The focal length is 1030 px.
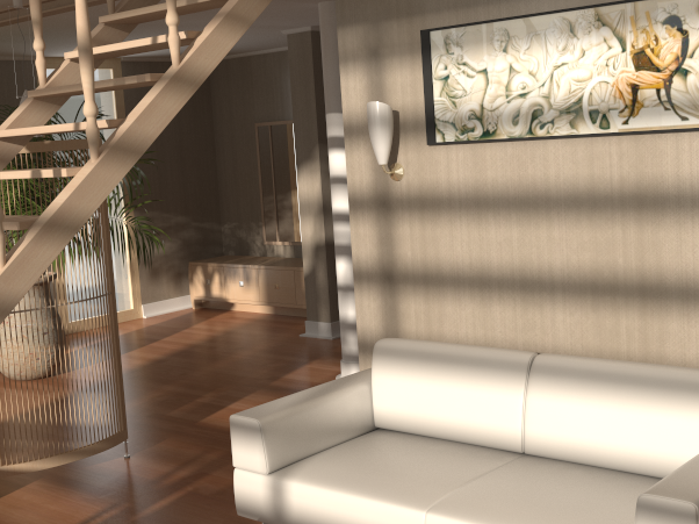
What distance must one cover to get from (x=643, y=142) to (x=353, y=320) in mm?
3061

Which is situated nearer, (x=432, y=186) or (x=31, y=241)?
(x=31, y=241)

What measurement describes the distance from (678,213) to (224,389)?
362 centimetres

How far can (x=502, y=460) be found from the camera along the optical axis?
145 inches

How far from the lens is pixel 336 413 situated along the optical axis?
402cm

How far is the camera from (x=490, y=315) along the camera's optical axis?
4349 millimetres

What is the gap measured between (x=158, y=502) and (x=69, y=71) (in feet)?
6.55

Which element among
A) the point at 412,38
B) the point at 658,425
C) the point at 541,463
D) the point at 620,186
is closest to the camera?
the point at 658,425

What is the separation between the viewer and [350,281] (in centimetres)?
653

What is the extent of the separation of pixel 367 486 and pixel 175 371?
12.9ft

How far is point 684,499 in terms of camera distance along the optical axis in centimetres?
272

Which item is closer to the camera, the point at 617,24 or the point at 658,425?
the point at 658,425

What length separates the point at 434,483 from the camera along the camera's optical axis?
3.48m

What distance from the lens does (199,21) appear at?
6906mm

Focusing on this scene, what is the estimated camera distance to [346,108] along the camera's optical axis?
4.70 meters

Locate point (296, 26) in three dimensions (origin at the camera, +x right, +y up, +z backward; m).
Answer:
(-0.40, 1.76, -7.64)

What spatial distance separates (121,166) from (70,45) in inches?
178

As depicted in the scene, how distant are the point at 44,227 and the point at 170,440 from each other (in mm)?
2290

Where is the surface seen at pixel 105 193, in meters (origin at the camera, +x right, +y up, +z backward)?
(-0.89, 0.25, -3.73)

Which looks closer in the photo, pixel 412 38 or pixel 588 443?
pixel 588 443

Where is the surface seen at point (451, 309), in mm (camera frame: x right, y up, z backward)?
(439, -205, -4478)

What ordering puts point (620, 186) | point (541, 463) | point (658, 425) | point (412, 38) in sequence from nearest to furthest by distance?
point (658, 425)
point (541, 463)
point (620, 186)
point (412, 38)

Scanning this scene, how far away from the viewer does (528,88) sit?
13.3 ft
